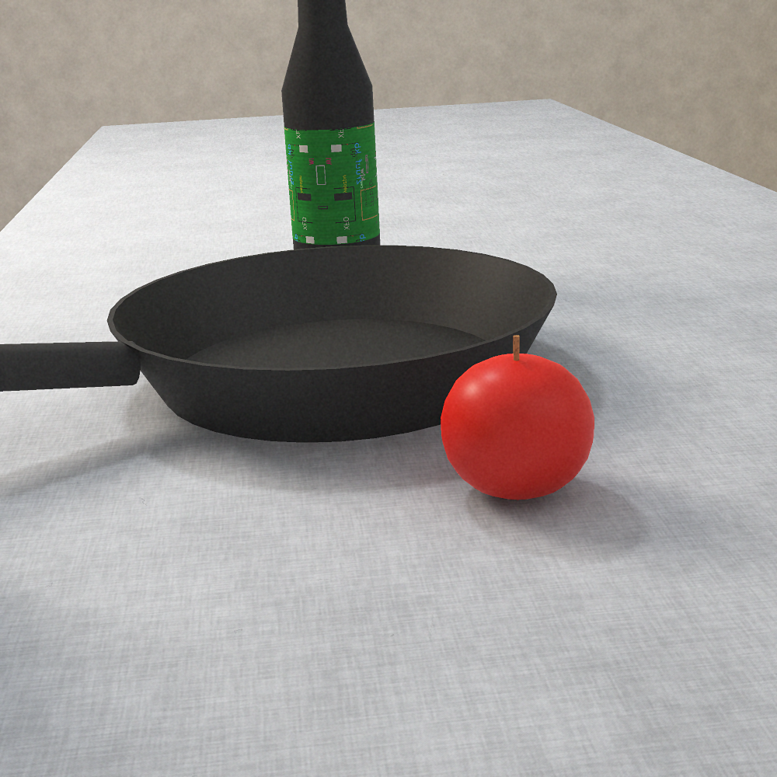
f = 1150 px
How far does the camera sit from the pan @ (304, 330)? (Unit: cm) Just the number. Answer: 70.3
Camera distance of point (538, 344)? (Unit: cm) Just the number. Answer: 66.9
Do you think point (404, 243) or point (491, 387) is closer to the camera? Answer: point (491, 387)
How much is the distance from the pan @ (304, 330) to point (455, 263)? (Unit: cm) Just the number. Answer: 10.1
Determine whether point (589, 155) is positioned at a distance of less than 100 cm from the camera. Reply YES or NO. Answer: NO
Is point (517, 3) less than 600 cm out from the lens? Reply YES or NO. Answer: YES
